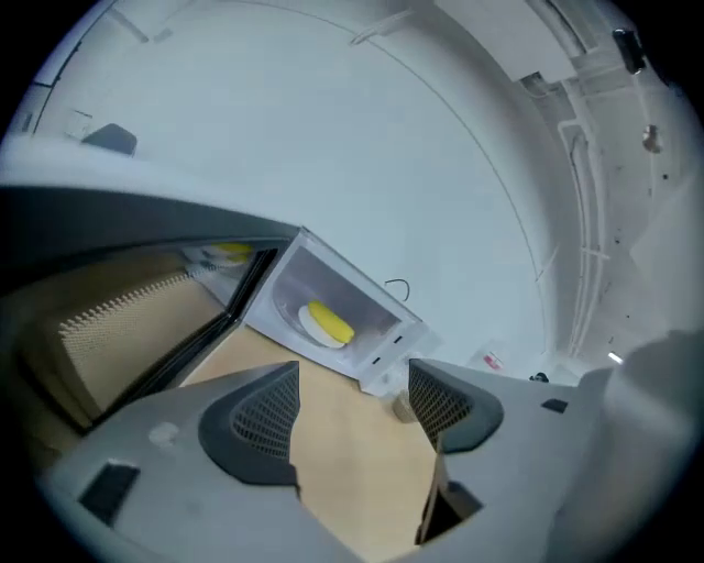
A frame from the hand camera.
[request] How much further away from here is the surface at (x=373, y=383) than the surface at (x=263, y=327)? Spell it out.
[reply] Three inches
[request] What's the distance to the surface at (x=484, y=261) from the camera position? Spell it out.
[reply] Thirty-eight inches
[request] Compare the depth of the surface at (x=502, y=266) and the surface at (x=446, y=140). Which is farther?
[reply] The surface at (x=502, y=266)
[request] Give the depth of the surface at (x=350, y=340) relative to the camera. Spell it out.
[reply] Sixteen inches
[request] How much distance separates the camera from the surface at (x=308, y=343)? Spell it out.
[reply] Thirteen inches
